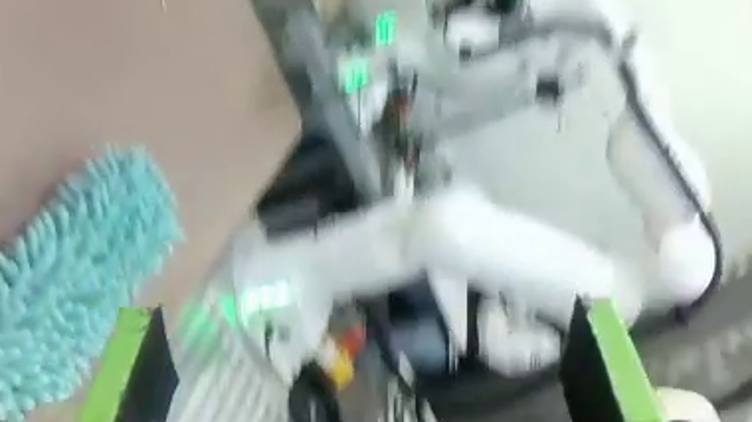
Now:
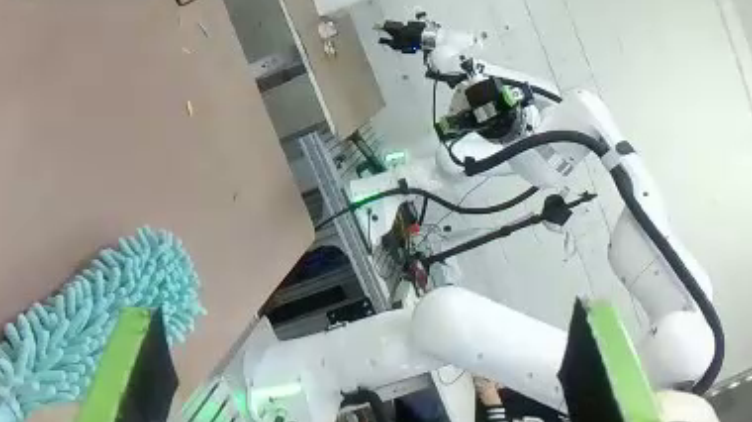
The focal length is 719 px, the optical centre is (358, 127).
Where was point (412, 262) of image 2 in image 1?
[404, 144]
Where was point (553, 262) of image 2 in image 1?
[545, 143]
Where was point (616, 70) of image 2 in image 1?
out of view
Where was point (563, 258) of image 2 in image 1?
[555, 139]
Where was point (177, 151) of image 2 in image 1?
[150, 52]
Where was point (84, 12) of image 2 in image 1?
out of view
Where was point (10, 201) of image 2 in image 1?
out of view
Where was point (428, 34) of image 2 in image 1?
out of view
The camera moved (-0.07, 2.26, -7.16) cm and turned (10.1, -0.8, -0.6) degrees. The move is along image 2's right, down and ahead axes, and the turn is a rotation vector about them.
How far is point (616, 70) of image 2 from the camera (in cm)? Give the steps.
In image 1: out of view, so can't triangulate
Depth ≈ 359.7 cm
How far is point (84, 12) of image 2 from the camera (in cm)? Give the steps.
In image 1: out of view, so can't triangulate
Depth ≈ 74.2 cm
